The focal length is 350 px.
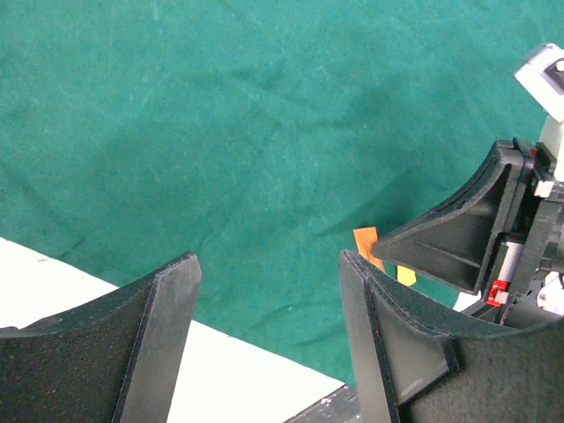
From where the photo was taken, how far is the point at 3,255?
0.563 feet

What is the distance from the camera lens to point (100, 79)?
0.583 ft

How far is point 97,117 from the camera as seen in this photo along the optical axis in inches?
7.07

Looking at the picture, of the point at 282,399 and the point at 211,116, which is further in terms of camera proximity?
the point at 282,399

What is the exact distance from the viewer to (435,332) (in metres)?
0.062

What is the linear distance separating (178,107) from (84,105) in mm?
48

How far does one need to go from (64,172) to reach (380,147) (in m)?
0.225

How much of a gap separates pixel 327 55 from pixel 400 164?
0.375ft

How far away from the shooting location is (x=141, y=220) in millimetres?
200

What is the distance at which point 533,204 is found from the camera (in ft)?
0.687

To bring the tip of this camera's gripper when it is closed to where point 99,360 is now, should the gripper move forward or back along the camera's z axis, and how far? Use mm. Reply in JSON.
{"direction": "back", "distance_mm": 82}

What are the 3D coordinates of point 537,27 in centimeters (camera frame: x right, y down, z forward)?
(27.6, -20.6, 37.5)

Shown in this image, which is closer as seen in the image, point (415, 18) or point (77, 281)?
point (77, 281)

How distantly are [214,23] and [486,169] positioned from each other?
0.197 meters

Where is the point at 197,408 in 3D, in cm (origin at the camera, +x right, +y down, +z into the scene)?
(-6.3, 13.8, 24.6)

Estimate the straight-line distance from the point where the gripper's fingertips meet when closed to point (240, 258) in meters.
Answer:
0.093

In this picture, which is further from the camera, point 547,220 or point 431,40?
point 431,40

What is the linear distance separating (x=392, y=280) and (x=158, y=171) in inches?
5.90

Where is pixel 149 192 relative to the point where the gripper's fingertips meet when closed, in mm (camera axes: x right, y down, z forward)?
(-72, -32, 51)

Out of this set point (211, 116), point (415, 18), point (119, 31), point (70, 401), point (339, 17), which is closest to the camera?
point (70, 401)

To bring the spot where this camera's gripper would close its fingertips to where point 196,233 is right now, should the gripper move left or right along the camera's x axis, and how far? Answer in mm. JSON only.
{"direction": "left", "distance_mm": 49}

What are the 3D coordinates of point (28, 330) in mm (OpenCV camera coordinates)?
(-49, 22, 65)

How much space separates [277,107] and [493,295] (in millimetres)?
192

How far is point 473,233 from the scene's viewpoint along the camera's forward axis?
0.231 m

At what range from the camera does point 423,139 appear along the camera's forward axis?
1.026 feet

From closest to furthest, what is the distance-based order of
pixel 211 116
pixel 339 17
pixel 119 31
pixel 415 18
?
pixel 119 31, pixel 211 116, pixel 339 17, pixel 415 18

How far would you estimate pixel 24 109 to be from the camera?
16.3 cm
